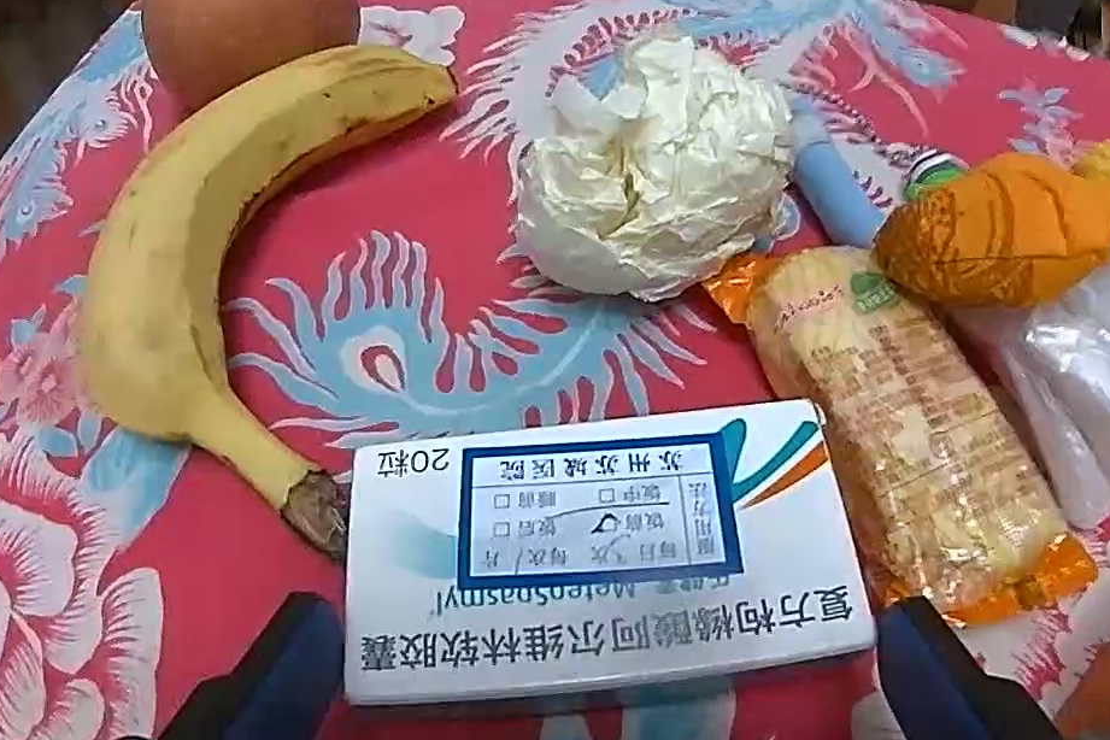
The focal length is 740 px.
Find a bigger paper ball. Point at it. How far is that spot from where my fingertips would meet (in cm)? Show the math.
Where the fingertips would meet: pixel (614, 595), depth ≈ 13.1 cm
Bigger paper ball: pixel (657, 169), depth ≈ 15.5 cm
Ahead = object depth - fingertip depth = 15.5 - 13.1 = 2.4 cm
Right of the fingertips ≈ 0.9 cm
Down from the fingertips ≈ -8.5 cm
Distance = sqrt(ahead^2 + right^2 + down^2) = sqrt(2.4^2 + 0.9^2 + (-8.5)^2) = 8.9 cm
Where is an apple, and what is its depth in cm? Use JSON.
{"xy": [247, 12], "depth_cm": 18.0}
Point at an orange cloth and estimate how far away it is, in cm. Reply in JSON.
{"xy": [994, 229], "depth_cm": 14.1}
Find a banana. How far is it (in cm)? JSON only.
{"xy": [175, 301], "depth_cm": 14.0}
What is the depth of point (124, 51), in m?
0.249
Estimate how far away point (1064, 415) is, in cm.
15.2
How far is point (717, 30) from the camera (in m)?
0.268
